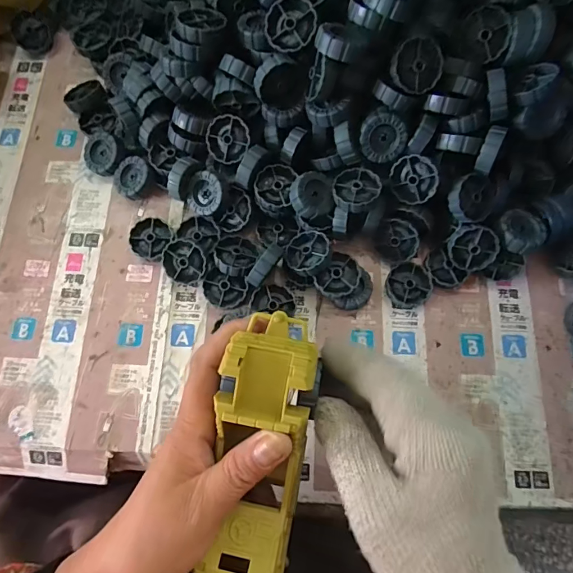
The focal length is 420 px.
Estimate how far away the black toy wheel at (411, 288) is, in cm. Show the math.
Edges: (384, 285), (433, 285)
Real size ≈ 4.3 cm
Apparent size = 433 - 384 = 49 px
Depth = focal length × real size / apparent size = 420 × 4.3 / 49 = 36.9 cm
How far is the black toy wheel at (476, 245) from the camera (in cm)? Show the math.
Edges: (446, 247), (500, 247)
Real size ≈ 4.6 cm
Apparent size = 500 - 446 = 54 px
Depth = focal length × real size / apparent size = 420 × 4.6 / 54 = 35.8 cm
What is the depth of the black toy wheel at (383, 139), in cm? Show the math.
Edges: (383, 107), (383, 164)
Real size ≈ 4.6 cm
Apparent size = 164 - 107 = 57 px
Depth = focal length × real size / apparent size = 420 × 4.6 / 57 = 33.9 cm
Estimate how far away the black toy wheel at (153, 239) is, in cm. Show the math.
Edges: (159, 219), (139, 256)
Real size ≈ 3.8 cm
Apparent size = √((159 - 139)² + (256 - 219)²) = 42 px
Depth = focal length × real size / apparent size = 420 × 3.8 / 42 = 38.0 cm
